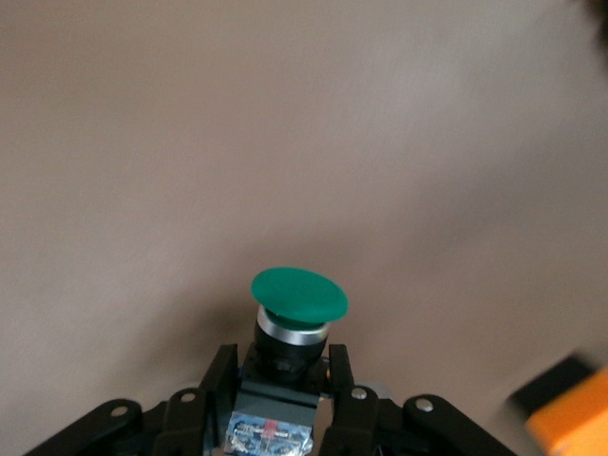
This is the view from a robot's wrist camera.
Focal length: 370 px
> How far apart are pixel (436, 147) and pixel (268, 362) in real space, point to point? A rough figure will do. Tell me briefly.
That's roughly 0.23 m.
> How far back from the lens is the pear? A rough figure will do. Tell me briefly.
I don't see the pear anywhere in the frame.
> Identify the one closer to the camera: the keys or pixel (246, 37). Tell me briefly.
I can't see the keys here.
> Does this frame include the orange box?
yes
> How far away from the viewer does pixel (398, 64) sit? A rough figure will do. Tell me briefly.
The camera is 0.29 m from pixel (398, 64).
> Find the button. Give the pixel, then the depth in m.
(297, 302), 0.14 m
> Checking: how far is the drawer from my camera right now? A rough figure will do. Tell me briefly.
I can't tell, because I don't see any drawer.
